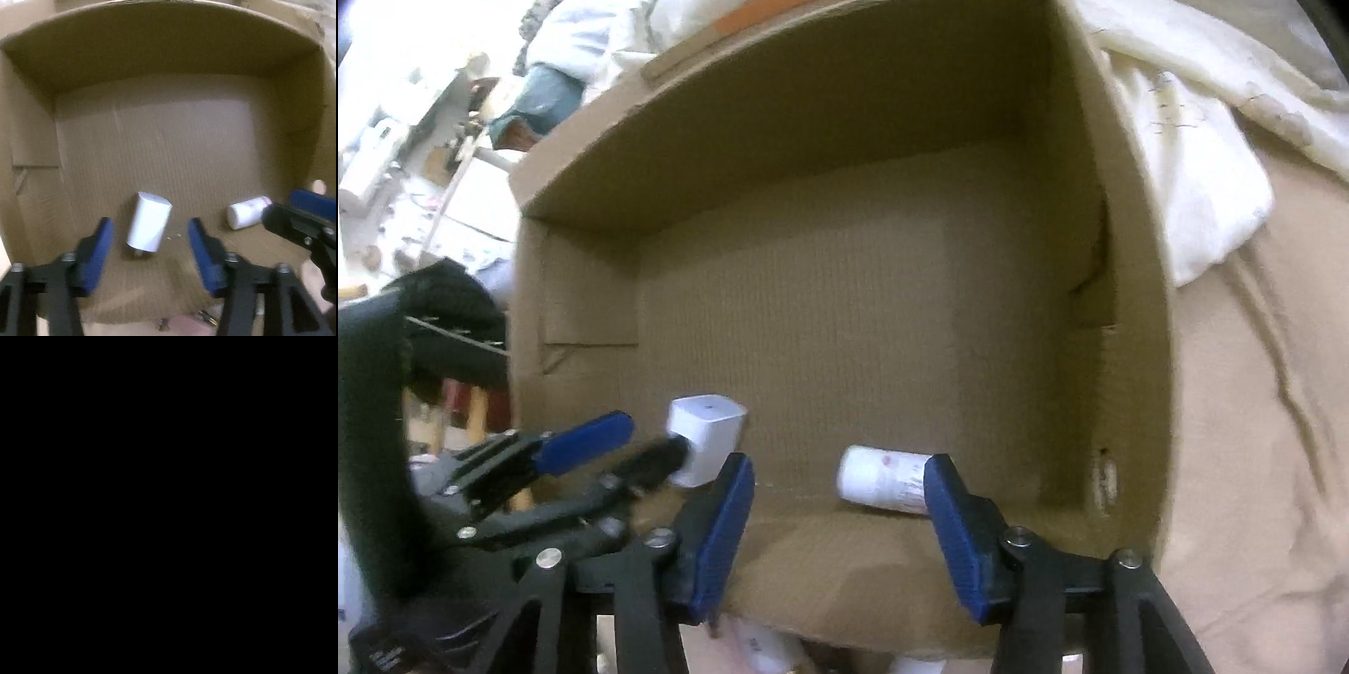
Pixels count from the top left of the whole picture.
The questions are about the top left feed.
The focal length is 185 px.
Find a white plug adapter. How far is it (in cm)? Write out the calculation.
Pixel: (149, 222)
Endpoints: (132, 219), (164, 226)
Size in pixels = √((164 − 132)² + (226 − 219)²) = 33 px
True size ≈ 2.7 cm
Depth = focal length × true size / size in pixels = 185 × 2.7 / 33 = 15.1 cm
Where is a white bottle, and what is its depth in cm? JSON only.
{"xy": [248, 212], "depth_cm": 16.4}
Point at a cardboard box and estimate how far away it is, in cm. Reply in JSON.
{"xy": [14, 125], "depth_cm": 9.6}
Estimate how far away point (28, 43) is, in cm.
7.8
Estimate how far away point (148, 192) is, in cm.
18.0
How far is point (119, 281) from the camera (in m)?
0.122
